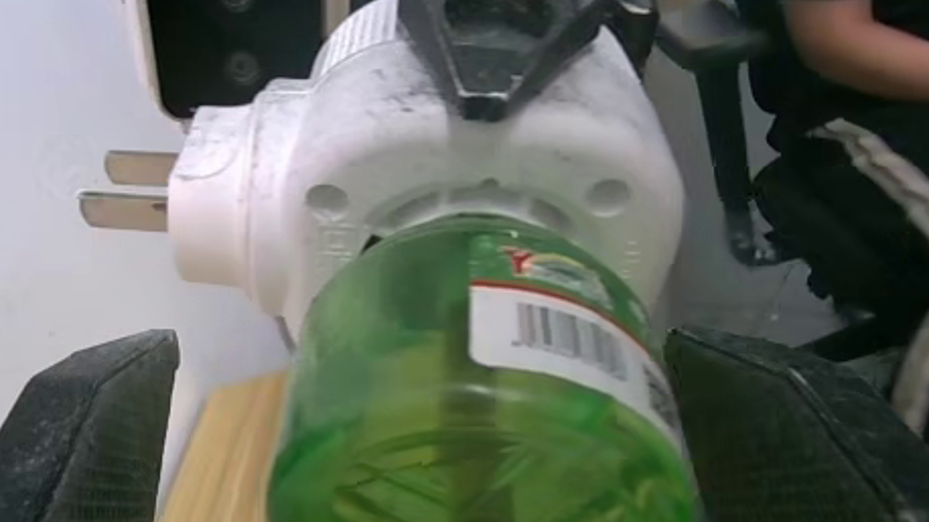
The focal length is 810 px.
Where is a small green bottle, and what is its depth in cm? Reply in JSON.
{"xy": [481, 478], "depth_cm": 7.9}
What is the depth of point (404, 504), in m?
0.082
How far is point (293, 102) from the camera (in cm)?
11.9
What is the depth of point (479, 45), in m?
0.100
